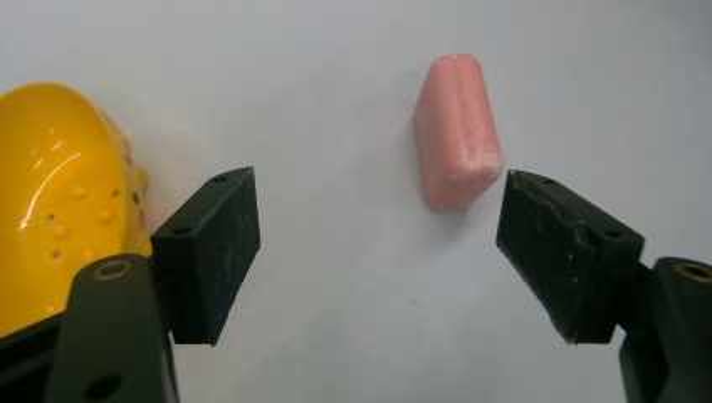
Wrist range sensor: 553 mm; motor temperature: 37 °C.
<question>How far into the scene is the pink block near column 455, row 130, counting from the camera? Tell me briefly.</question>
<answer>I'd say 18.3 centimeters.</answer>
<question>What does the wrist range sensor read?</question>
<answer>The wrist range sensor reads 553 mm.</answer>
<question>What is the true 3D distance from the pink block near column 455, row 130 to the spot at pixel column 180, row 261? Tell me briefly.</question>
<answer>roughly 14.7 centimeters</answer>
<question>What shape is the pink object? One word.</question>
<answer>Rectangular</answer>
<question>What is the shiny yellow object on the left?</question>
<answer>It is a yellow bowl or dish with raised dots.</answer>
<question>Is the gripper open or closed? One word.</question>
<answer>Open</answer>
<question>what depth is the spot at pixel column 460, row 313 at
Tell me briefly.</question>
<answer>The spot at pixel column 460, row 313 sits about 20.0 centimeters away.</answer>
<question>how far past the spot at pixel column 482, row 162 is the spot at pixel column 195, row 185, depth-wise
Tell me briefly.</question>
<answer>4.4 centimeters behind.</answer>
